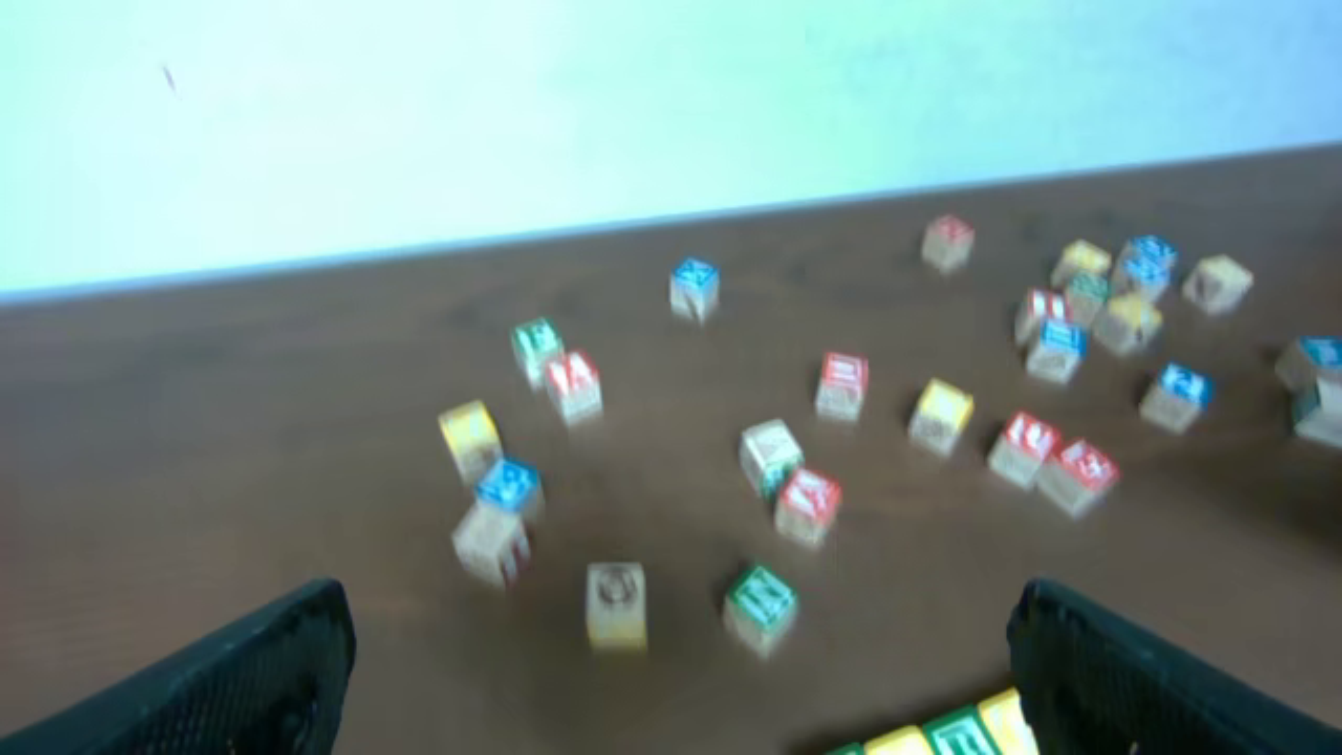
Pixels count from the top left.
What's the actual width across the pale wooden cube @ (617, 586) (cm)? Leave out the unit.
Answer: 3.1
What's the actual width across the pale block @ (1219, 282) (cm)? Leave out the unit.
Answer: 4.6
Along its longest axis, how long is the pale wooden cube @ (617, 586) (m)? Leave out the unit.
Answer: 0.046
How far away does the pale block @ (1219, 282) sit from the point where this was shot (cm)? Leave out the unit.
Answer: 55.7
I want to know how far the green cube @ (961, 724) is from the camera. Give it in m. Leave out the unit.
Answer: 0.321
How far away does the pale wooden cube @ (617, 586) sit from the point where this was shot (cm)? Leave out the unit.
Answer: 36.6
